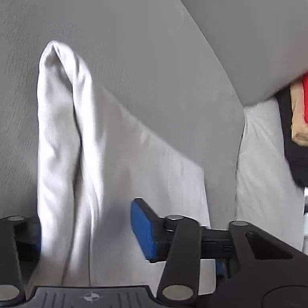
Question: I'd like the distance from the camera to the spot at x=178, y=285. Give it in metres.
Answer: 0.066 m or so.

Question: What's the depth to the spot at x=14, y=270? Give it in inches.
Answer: I'd say 2.5 in.

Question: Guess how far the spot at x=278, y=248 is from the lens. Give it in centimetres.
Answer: 8.6 cm from the camera.

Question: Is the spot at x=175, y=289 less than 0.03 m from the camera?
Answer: no

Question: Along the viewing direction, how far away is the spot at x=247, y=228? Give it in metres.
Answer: It's 0.097 m away.

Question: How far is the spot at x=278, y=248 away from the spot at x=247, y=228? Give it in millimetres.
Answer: Around 14 mm.

